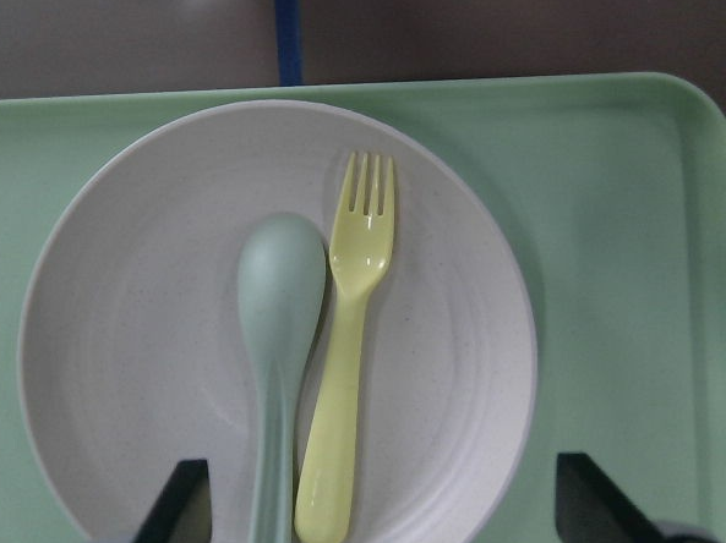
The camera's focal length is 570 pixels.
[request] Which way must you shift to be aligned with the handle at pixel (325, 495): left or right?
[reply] Left
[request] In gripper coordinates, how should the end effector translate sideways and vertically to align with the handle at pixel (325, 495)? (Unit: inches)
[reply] Left: 0.7 inches, then down: 1.7 inches
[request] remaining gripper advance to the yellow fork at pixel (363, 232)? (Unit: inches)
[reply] Roughly 3.3 inches
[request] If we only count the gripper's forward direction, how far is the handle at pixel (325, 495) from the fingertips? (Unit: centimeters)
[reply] Roughly 6.4 centimeters
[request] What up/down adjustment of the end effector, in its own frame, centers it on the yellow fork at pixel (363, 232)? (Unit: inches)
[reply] Up: 2.5 inches
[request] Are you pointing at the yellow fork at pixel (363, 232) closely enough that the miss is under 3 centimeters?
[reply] No
